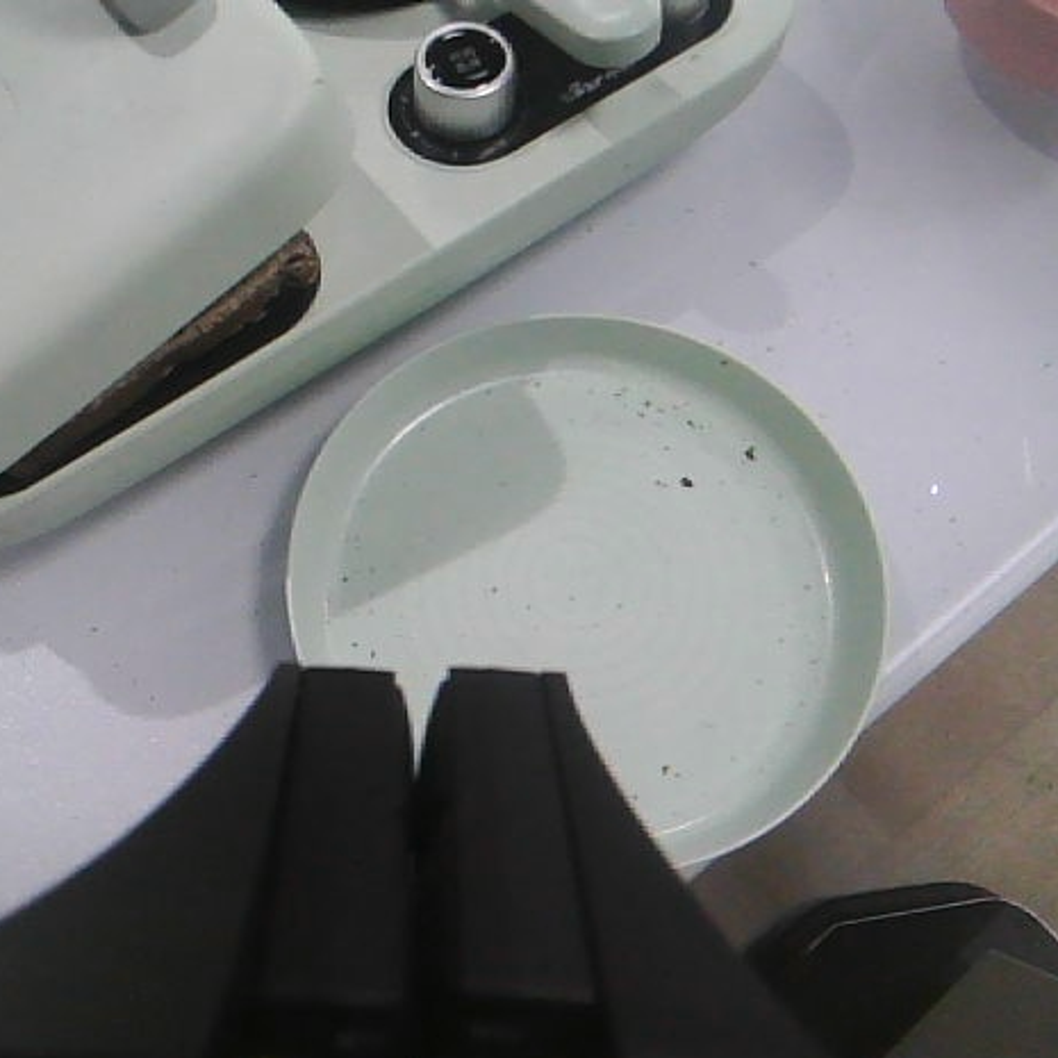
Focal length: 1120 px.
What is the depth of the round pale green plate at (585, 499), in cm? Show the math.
Actual span ≈ 18.3 cm
Edges: (347, 418), (867, 700)
Apparent span = √((867 - 347)² + (700 - 418)²) = 592 px
Depth = focal length × actual span / apparent span = 1120 × 18.3 / 592 = 34.6 cm
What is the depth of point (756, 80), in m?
0.399
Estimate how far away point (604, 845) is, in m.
0.086
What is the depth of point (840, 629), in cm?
35.2
